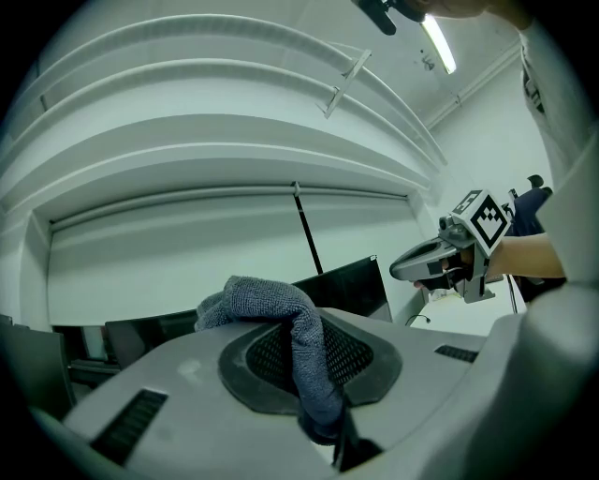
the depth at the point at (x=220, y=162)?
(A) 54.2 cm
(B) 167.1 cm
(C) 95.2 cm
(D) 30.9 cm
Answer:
A
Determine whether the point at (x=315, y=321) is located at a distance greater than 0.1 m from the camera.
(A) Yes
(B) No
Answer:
B
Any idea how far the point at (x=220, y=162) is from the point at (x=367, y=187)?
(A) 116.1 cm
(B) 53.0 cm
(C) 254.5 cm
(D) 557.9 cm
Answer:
A
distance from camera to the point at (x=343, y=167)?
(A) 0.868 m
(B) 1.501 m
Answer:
A
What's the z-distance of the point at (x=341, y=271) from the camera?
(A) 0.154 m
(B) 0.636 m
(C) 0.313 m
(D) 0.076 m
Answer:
C
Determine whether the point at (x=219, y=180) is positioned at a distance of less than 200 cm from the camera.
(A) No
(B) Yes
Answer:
B
